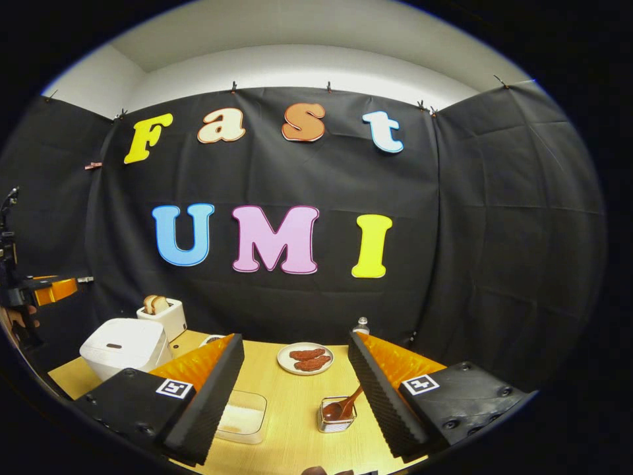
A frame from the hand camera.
[INFO] the spot at pixel (159, 339)/the spot at pixel (359, 202) closer to camera: The spot at pixel (159, 339).
[INFO] depth reading for the spot at pixel (175, 260): 32.0in.
[INFO] the spot at pixel (374, 150) depth from viewpoint: 35.1in.
[INFO] the spot at pixel (396, 144) depth: 35.4in.
[INFO] lens-to-spot at pixel (368, 251) distance: 35.6in.
[INFO] depth at the spot at pixel (295, 246): 34.4in.
[INFO] point-to-point distance the spot at pixel (396, 144)–the spot at pixel (359, 202): 16.0in.
